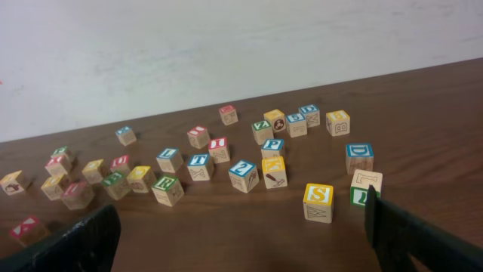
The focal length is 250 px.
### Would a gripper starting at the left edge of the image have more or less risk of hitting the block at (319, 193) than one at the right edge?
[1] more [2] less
[2] less

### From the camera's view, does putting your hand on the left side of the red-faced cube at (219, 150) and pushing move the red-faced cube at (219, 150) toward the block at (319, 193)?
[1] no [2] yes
[2] yes

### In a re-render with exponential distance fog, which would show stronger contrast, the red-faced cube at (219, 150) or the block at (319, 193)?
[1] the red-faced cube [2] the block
[2] the block

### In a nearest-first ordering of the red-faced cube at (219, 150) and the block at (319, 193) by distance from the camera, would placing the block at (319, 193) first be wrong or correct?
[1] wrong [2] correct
[2] correct

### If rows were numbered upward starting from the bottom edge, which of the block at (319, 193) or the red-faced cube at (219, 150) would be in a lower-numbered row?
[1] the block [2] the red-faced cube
[1] the block

